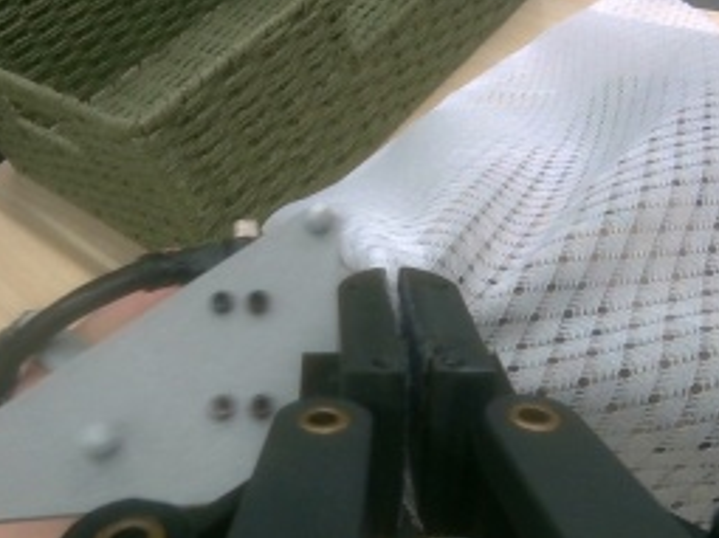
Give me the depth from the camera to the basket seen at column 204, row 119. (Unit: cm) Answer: Around 29.0 centimetres
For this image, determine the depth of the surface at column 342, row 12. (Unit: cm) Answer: Around 33.7 centimetres
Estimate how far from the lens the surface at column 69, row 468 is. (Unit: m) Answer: Around 0.102 metres
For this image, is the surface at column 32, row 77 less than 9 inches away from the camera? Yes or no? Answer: No
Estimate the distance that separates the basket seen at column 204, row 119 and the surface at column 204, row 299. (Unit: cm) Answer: Around 18.9 centimetres
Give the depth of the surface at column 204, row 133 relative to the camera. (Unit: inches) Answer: Around 11.6 inches
